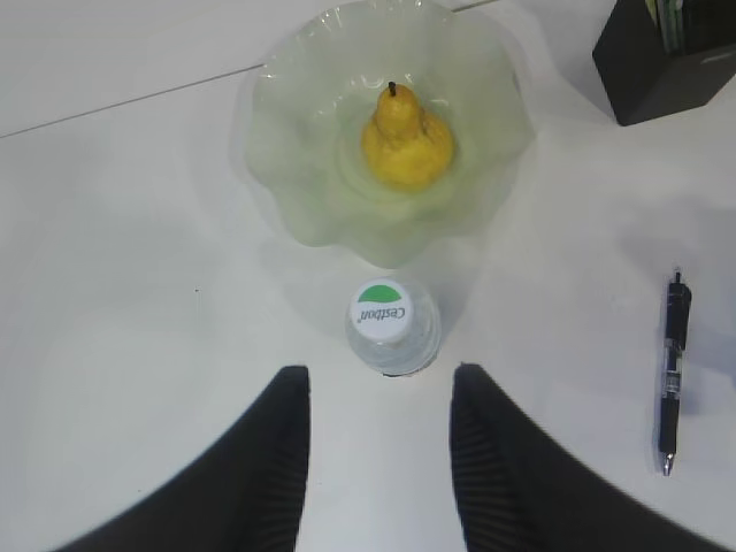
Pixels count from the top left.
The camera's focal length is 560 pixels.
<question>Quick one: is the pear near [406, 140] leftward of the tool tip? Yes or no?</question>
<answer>no</answer>
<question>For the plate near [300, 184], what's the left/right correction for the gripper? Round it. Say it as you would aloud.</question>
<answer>left by six centimetres</answer>
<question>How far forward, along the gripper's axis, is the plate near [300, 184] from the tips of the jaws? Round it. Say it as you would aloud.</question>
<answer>thirty-five centimetres</answer>
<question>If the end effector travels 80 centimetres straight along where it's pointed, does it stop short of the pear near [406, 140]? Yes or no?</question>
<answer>no</answer>
